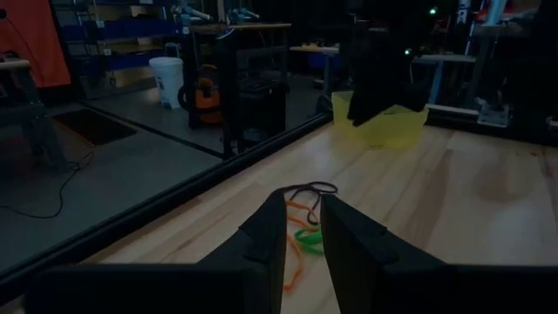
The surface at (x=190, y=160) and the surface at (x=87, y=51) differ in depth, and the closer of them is the surface at (x=190, y=160).
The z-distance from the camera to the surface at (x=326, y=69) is 3.15 metres.
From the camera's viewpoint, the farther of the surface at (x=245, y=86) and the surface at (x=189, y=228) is the surface at (x=245, y=86).
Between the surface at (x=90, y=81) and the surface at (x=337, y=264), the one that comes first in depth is the surface at (x=337, y=264).
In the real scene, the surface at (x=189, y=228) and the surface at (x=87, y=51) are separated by 4.51 metres, point to point.
